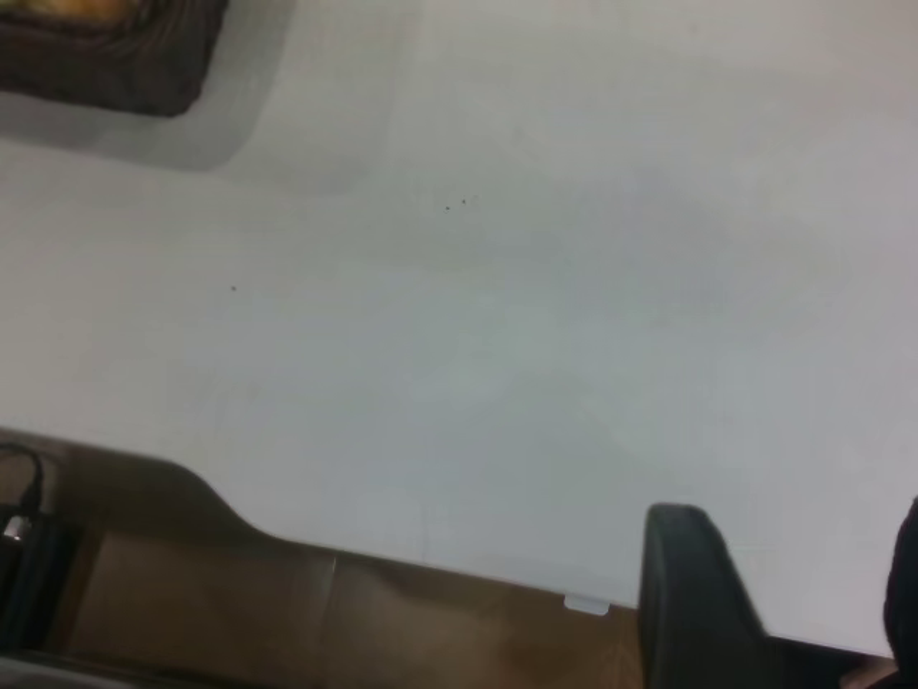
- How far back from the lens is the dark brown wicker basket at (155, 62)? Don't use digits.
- thirty-eight centimetres
